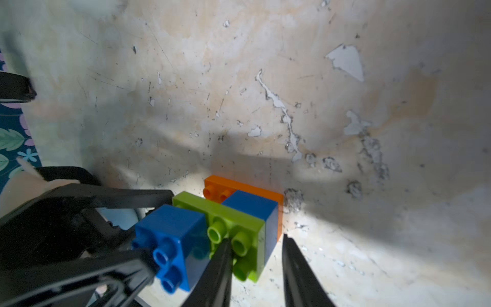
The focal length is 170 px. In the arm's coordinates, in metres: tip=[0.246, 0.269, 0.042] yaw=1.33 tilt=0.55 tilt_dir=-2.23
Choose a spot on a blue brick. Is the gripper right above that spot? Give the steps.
Blue brick: at (171, 231)
Going straight down, the gripper lands at: (253, 248)
Offset right in the image ≈ -0.034 m
Offset up in the image ≈ 0.013 m
Image right, in the arm's axes = (cos(yaw), sin(yaw)) = (cos(1.33), sin(1.33)) = (0.238, 0.971)
Image up, in the arm's axes = (-sin(yaw), cos(yaw)) = (-0.971, 0.238)
Move = offset right * image right + offset up * image up = -0.034 * (0.238, 0.971) + 0.013 * (-0.971, 0.238) = (-0.021, -0.030) m
New position = tip + move = (0.246, 0.269) + (-0.021, -0.030) = (0.225, 0.239) m
Distance to move = sqrt((-0.021)^2 + (-0.030)^2) = 0.037 m
Lined up (within 0.02 m)? 0.037 >= 0.02, so no
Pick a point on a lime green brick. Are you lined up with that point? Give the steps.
Lime green brick: at (229, 223)
Going straight down, the gripper lands at: (253, 248)
Offset right in the image ≈ -0.012 m
Offset up in the image ≈ 0.015 m
Image right, in the arm's axes = (cos(yaw), sin(yaw)) = (cos(1.33), sin(1.33)) = (0.238, 0.971)
Image up, in the arm's axes = (-sin(yaw), cos(yaw)) = (-0.971, 0.238)
Move = offset right * image right + offset up * image up = -0.012 * (0.238, 0.971) + 0.015 * (-0.971, 0.238) = (-0.017, -0.008) m
New position = tip + move = (0.246, 0.269) + (-0.017, -0.008) = (0.229, 0.261) m
Distance to move = sqrt((-0.017)^2 + (-0.008)^2) = 0.019 m
Lined up (within 0.02 m)? 0.019 < 0.02, so yes
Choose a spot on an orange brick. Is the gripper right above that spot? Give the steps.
Orange brick: at (220, 188)
Going straight down, the gripper lands at: (253, 248)
Offset right in the image ≈ -0.040 m
Offset up in the image ≈ 0.016 m
Image right, in the arm's axes = (cos(yaw), sin(yaw)) = (cos(1.33), sin(1.33)) = (0.238, 0.971)
Image up, in the arm's axes = (-sin(yaw), cos(yaw)) = (-0.971, 0.238)
Move = offset right * image right + offset up * image up = -0.040 * (0.238, 0.971) + 0.016 * (-0.971, 0.238) = (-0.025, -0.035) m
New position = tip + move = (0.246, 0.269) + (-0.025, -0.035) = (0.221, 0.234) m
Distance to move = sqrt((-0.025)^2 + (-0.035)^2) = 0.043 m
Lined up (within 0.02 m)? 0.043 >= 0.02, so no
